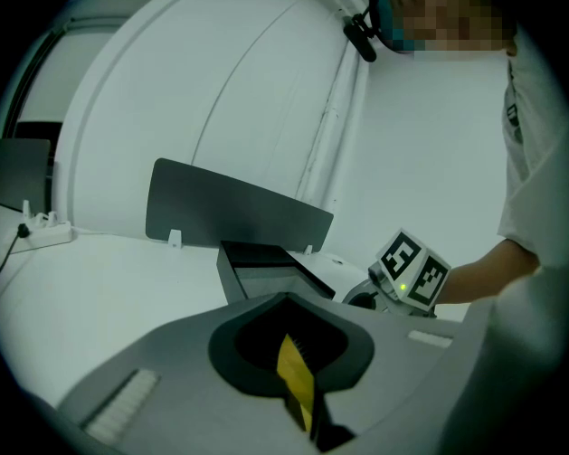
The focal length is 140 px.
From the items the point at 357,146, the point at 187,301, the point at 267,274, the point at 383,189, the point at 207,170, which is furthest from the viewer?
the point at 357,146

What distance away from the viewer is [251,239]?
1.681 ft

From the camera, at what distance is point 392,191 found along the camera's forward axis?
68.8 cm

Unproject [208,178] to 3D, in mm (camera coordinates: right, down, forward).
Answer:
(-222, -142, 356)

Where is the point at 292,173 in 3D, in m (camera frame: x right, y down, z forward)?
(0.041, -0.276, 0.663)

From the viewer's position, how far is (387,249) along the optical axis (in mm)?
172

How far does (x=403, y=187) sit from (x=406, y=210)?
14.0 cm

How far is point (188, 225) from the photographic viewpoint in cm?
36.9

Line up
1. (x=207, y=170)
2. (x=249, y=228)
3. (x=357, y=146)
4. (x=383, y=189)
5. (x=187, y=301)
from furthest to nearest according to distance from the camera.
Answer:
(x=357, y=146) → (x=383, y=189) → (x=249, y=228) → (x=207, y=170) → (x=187, y=301)

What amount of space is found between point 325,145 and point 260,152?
32.7cm

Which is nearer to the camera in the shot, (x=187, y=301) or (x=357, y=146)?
(x=187, y=301)

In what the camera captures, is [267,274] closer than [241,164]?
Yes

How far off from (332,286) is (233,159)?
2.022 ft

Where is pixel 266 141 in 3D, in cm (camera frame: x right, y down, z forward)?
(-7.9, -37.6, 53.4)

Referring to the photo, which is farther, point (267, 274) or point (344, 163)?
point (344, 163)

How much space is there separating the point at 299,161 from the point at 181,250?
65.0 centimetres

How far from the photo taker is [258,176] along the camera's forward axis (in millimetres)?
572

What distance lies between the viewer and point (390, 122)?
2.221ft

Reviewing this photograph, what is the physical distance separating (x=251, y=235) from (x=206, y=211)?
0.19m

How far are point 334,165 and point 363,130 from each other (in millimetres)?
465

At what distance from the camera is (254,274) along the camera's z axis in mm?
287

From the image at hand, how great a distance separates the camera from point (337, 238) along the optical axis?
926 millimetres

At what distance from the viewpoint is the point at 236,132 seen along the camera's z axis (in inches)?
17.93
